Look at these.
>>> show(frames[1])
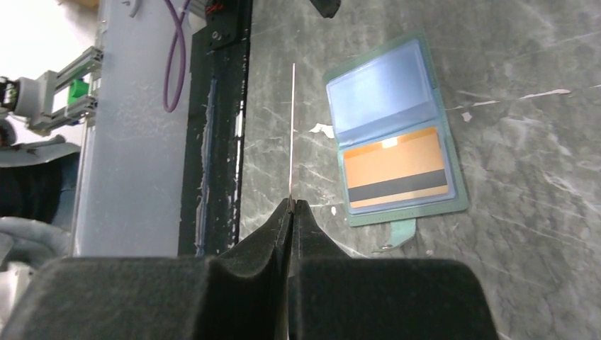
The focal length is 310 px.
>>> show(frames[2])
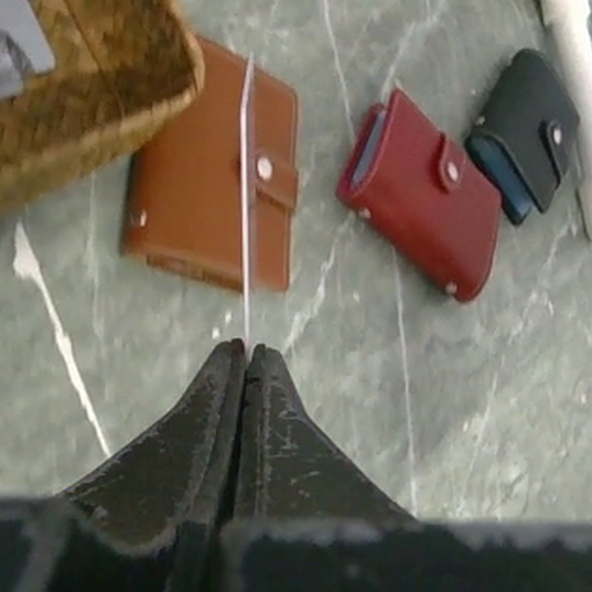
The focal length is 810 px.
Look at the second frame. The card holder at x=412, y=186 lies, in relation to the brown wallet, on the right side of it in the image.
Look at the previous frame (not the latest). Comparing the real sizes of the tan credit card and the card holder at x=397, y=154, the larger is the card holder.
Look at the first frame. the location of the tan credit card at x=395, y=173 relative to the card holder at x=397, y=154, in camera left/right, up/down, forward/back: 0.2 cm left, 1.6 cm down and 0.1 cm back
